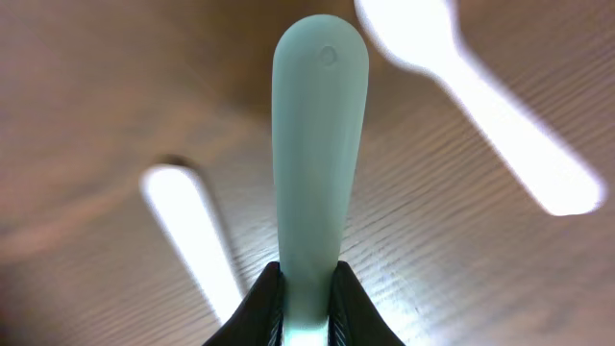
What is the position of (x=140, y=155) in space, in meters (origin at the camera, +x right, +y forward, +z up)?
(-0.094, 0.179, 0.009)

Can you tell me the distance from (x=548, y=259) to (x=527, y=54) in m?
0.118

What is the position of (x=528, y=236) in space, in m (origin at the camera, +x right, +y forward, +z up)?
(0.130, 0.179, -0.038)

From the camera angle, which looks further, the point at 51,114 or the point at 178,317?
the point at 178,317

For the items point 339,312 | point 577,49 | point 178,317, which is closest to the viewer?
point 339,312

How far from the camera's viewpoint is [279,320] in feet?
0.280

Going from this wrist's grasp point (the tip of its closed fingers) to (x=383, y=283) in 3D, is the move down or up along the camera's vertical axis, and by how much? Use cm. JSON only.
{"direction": "down", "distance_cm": 3.2}

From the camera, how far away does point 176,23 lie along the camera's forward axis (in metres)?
0.165

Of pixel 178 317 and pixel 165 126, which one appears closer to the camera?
pixel 165 126

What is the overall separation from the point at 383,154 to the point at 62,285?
21.5 centimetres

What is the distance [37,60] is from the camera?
17.1cm

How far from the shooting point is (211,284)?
0.629 ft

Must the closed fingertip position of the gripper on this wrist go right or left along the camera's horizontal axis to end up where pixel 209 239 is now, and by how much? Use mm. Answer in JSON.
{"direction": "left", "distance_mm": 57}

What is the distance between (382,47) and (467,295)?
153 millimetres

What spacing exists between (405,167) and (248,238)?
100 millimetres

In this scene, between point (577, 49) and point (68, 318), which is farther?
point (68, 318)

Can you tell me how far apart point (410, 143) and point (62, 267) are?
0.736 feet

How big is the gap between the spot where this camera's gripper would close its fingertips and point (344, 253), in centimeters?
9.4

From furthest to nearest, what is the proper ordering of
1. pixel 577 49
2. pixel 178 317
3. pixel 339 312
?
pixel 178 317
pixel 577 49
pixel 339 312

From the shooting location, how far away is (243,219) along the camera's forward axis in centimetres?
18.3

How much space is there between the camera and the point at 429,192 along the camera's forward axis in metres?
0.177

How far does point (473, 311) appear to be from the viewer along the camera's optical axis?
189mm

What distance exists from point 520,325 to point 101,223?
26.3cm

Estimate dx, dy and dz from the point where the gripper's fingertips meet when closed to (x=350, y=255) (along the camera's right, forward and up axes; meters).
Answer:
(0.027, 0.090, -0.015)

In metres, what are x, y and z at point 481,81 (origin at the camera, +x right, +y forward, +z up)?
(0.094, 0.165, 0.048)

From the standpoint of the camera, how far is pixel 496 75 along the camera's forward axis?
0.164 m

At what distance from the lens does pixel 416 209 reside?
0.179 metres
